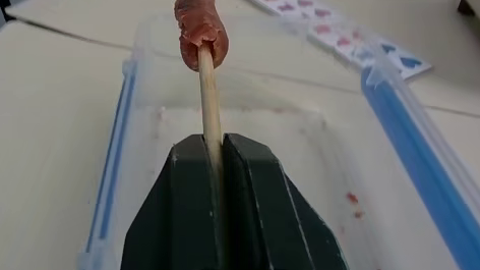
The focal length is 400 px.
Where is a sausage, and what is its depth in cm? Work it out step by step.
Position in the image: (197, 23)
Edge pixels: (180, 28), (220, 21)
Size in pixels = sqrt((220 - 180)^2 + (28 - 21)^2) = 41 px
True size: about 1.4 cm
Depth = focal length * true size / size in pixels = 400 * 1.4 / 41 = 13.7 cm
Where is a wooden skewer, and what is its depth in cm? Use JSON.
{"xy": [210, 96], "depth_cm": 11.0}
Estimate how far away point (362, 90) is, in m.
0.31
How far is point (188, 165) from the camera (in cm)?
7.5
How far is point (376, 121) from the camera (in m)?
0.28
